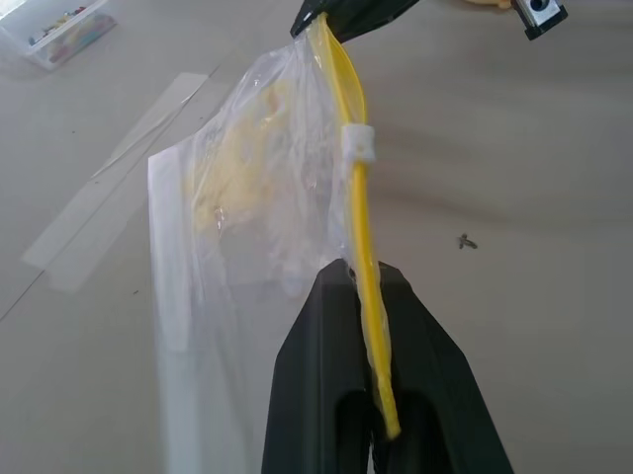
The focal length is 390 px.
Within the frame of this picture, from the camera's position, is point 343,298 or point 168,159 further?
point 168,159

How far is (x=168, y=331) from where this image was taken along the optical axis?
7.00 inches

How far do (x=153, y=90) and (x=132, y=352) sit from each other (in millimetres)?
217

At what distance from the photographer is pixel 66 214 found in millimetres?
247

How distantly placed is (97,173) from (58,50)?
0.200 metres

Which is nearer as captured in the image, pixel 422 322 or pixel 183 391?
pixel 422 322

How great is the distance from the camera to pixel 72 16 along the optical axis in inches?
15.86

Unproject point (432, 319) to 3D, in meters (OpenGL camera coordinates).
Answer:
(0.021, -0.014, -0.071)

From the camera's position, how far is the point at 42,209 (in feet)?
0.841

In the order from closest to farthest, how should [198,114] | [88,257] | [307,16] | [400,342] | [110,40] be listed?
[400,342], [307,16], [88,257], [198,114], [110,40]

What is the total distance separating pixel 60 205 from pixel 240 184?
0.142m

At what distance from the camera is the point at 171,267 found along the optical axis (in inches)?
7.76

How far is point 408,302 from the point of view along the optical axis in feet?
0.241

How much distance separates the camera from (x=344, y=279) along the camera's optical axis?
3.07 inches

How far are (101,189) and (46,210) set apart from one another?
0.040 m

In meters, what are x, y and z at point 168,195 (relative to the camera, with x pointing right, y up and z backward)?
(-0.086, 0.027, -0.227)

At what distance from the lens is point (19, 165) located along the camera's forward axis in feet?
0.962

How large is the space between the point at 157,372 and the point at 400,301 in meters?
0.133

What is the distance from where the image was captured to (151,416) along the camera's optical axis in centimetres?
15.7

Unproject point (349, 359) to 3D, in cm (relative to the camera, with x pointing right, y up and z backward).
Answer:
(0.5, -1.9, -6.3)

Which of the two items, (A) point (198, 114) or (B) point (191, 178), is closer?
(B) point (191, 178)

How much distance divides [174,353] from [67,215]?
13.8 centimetres

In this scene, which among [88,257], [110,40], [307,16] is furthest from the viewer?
[110,40]
